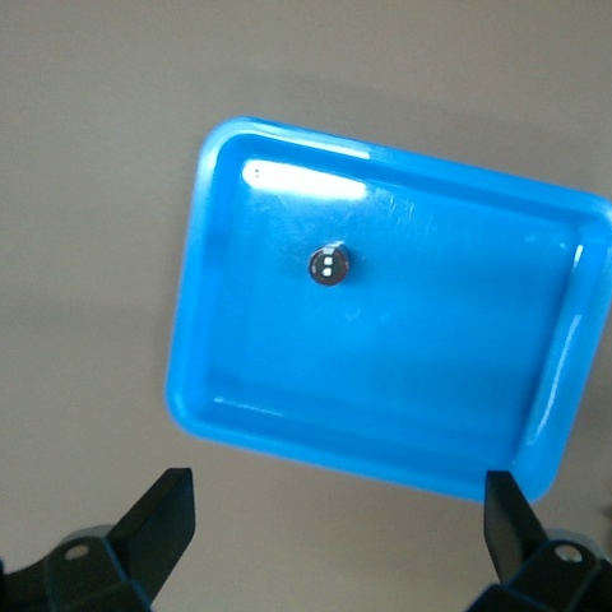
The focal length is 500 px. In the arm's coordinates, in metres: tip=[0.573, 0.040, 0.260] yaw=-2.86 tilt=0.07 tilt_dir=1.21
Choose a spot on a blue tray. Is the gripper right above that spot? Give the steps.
Blue tray: at (430, 370)
Where the gripper would land: (371, 338)
Error right in the picture ≈ 0.051 m
Error up in the picture ≈ -0.029 m
Picture right, in the arm's axes = (cos(yaw), sin(yaw)) = (cos(-2.86), sin(-2.86)) = (-0.961, -0.278)
Picture up, in the arm's axes = (-sin(yaw), cos(yaw)) = (0.278, -0.961)
Move = error right × picture right + error up × picture up = 0.051 × (-0.961, -0.278) + (-0.029) × (0.278, -0.961) = (-0.057, 0.014) m
Goal = tip + move = (0.573, 0.040) + (-0.057, 0.014) = (0.516, 0.054) m
Distance to move = √((-0.057)² + 0.014²) = 0.059 m
Lined up (within 0.02 m)? 0.059 ≥ 0.02, so no
